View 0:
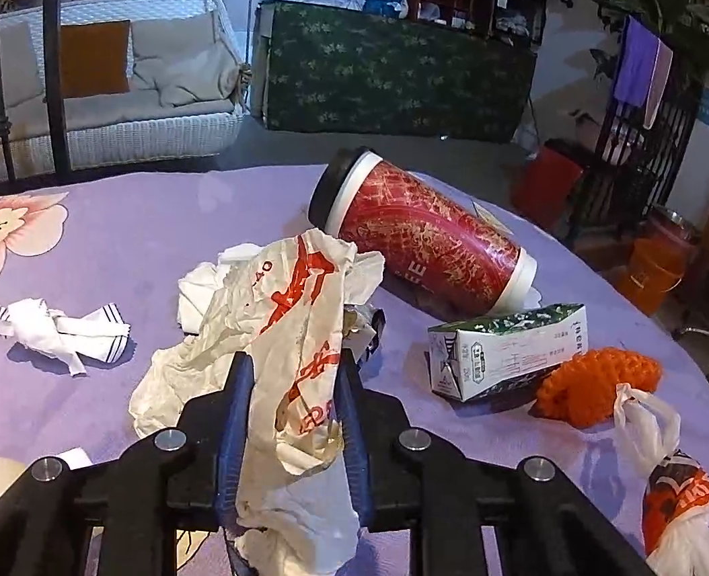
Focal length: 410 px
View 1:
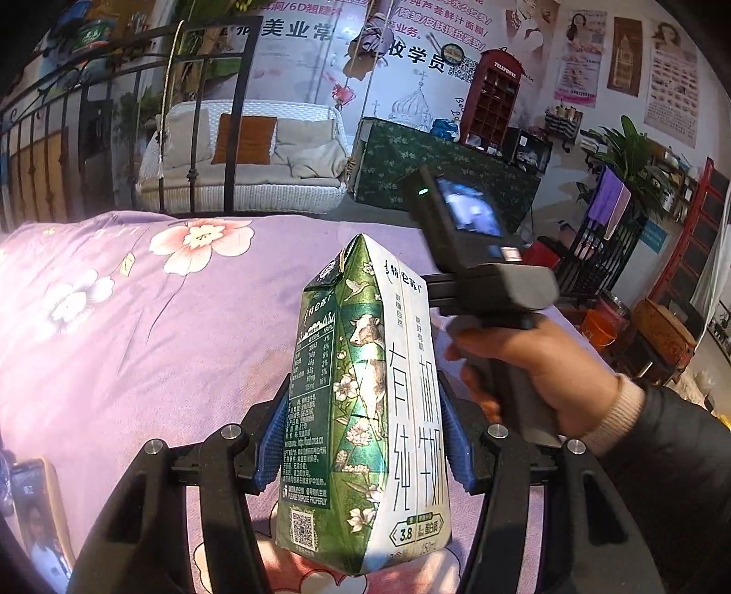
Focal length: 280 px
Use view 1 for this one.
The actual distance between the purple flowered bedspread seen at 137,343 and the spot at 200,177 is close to one thousand three hundred twenty-five millimetres.
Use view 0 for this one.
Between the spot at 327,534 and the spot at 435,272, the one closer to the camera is the spot at 327,534.
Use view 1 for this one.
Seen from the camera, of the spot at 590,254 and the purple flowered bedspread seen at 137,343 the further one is the spot at 590,254.
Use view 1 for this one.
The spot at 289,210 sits one thousand three hundred eleven millimetres from the camera.
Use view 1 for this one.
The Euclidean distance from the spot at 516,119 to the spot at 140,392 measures three thousand five hundred fifty-one millimetres.
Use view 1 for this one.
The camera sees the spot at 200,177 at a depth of one thousand one hundred forty-three millimetres.
